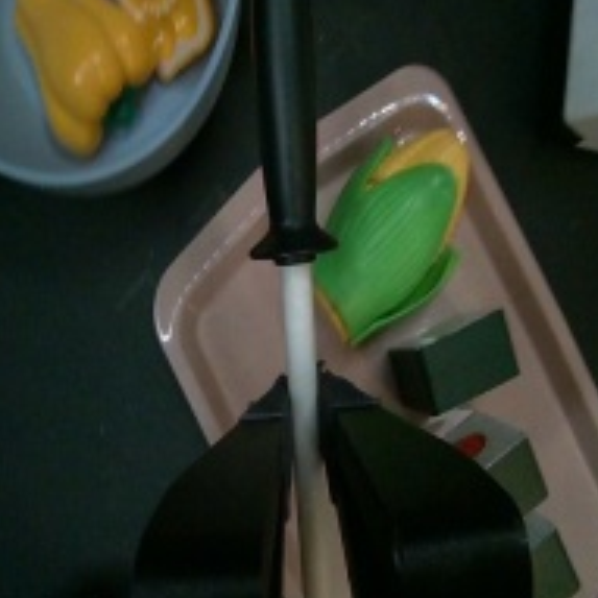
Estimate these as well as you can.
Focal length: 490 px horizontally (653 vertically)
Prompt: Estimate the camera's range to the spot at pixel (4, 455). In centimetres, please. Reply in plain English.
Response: The camera sees the spot at pixel (4, 455) at a depth of 23.4 cm.

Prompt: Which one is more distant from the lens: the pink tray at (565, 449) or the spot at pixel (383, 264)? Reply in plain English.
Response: From the camera's viewpoint, the farther of the pink tray at (565, 449) and the spot at pixel (383, 264) is the pink tray at (565, 449).

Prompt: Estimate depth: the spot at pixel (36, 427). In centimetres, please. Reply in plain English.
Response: The estimated depth of the spot at pixel (36, 427) from the camera is 23.6 cm.

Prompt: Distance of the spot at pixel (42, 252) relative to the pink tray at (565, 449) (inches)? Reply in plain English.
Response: Straight-line distance, the pink tray at (565, 449) to the spot at pixel (42, 252): 10.9 in.

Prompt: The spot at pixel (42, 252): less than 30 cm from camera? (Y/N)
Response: Y

